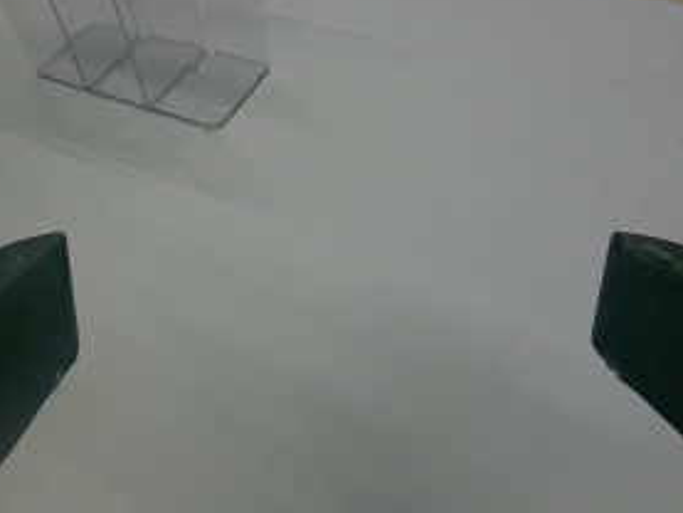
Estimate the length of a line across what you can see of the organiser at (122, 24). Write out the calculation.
True size ≈ 13.0 cm
Endpoints: (13, 24), (262, 24)
Size in pixels = 262 - 13 = 249 px
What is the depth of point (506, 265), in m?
0.208
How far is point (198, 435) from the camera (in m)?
0.174
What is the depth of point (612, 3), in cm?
31.7
